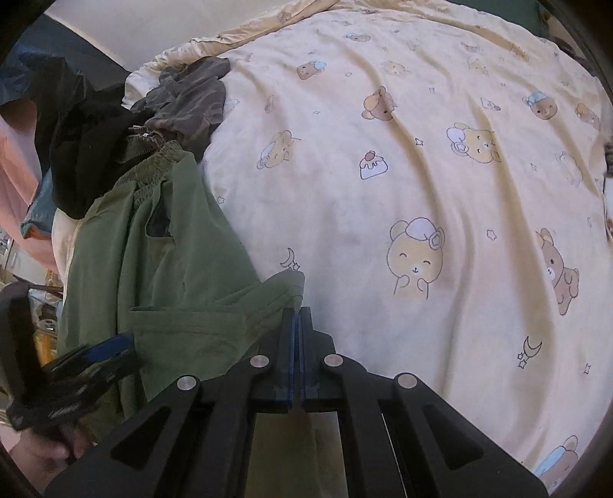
Q1. depth of the spot at (369, 127)
Measure in inches. A rough figure will do. Just the number.
A1. 7

Q2. How far is the spot at (423, 178) from me, looking through this camera, in inches? A rough figure will do. Just the number.
A2. 6

Q3. I want to know how far the spot at (143, 323) is from the camera. Measure in inches. A rough figure will do. Just the number.
A3. 6

Q4. which of the spot at (253, 149) and the spot at (346, 158) does the camera see from farther away
A4. spot at (253, 149)

Q5. Can you tell if the spot at (375, 346) is more than 8 inches away from the camera? Write 1 for yes and 0 for no.
A5. 0

